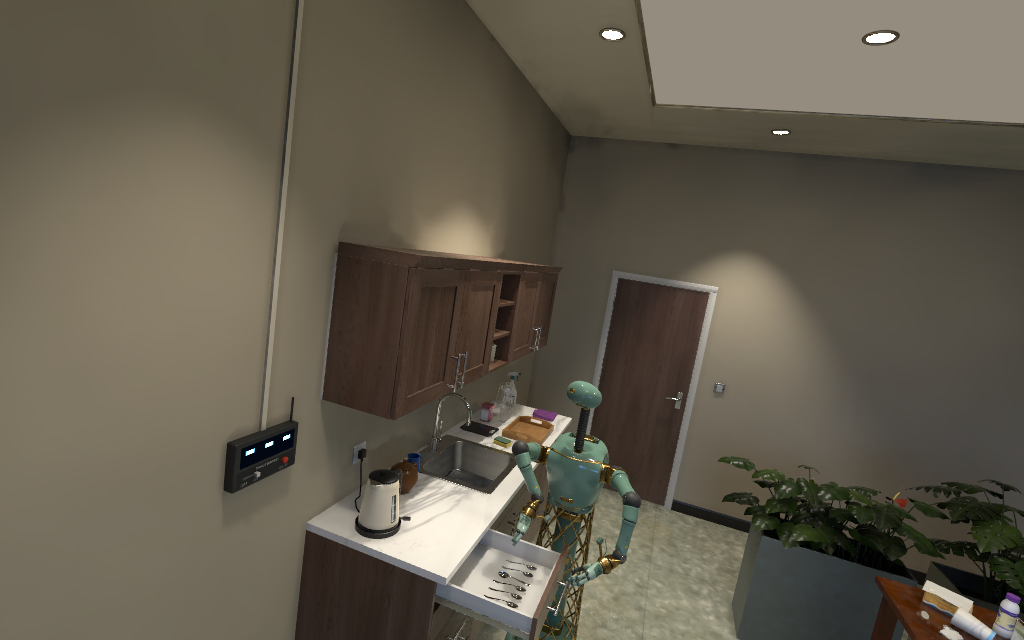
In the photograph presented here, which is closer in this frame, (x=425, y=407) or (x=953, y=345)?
(x=425, y=407)

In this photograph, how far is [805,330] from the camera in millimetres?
3991

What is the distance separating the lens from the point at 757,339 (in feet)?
13.493

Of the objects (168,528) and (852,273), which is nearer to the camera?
(168,528)

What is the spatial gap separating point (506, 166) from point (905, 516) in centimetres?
306.1

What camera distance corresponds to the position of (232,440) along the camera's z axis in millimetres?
1510

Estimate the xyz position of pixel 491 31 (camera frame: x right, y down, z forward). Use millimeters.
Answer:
(-108, -1525, 2586)

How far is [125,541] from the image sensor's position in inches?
49.24

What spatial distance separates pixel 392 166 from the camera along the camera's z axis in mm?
2011

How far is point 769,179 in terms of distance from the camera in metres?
3.987

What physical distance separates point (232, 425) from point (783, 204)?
13.546 ft

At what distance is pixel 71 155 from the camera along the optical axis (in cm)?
98.9

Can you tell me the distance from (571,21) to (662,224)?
228.1 cm

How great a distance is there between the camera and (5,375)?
0.957 meters

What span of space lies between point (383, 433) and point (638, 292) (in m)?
2.811

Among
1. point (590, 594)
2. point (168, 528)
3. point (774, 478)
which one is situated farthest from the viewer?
point (590, 594)

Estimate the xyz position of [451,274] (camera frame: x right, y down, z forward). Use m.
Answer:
(-0.243, -0.183, 1.964)

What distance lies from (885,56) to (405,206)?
225.7 cm

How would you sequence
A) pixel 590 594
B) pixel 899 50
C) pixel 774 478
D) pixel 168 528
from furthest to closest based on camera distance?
pixel 590 594 → pixel 774 478 → pixel 899 50 → pixel 168 528

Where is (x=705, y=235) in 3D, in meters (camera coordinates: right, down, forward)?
(1.653, -0.722, 4.179)

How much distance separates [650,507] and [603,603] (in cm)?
151.8

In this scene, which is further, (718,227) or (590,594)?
(718,227)

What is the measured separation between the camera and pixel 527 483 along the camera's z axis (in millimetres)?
2055
